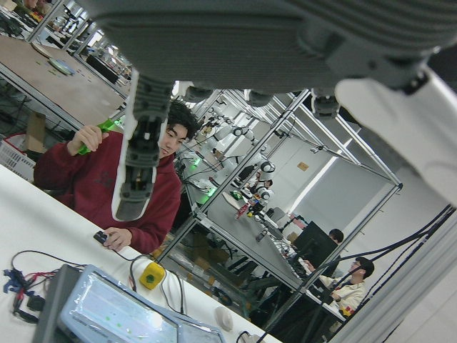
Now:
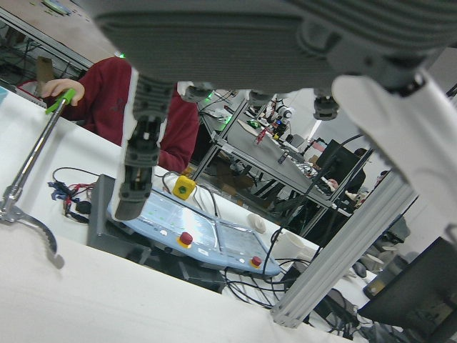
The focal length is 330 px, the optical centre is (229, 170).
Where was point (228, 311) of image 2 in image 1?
out of view
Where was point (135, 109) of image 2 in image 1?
on the gripper
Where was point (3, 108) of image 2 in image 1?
out of view
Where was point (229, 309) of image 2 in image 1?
out of view
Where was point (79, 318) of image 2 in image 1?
out of view
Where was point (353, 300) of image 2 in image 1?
out of view
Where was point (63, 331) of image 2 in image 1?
out of view
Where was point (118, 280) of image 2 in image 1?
out of view
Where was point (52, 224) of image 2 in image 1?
out of view
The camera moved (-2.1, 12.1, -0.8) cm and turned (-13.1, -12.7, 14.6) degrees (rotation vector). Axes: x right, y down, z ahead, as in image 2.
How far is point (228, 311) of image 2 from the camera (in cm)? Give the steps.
Same point in image 1: out of view, so can't triangulate
Estimated depth ≈ 53.8 cm
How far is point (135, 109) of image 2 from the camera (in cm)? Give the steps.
Same point in image 1: it moves with the camera, so can't triangulate
Estimated depth ≈ 13.8 cm
